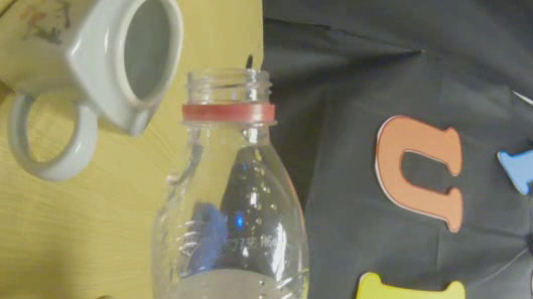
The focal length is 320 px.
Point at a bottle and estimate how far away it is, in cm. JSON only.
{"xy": [231, 253], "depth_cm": 9.0}
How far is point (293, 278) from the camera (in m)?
0.096
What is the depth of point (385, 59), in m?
0.912
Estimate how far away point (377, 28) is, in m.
0.884
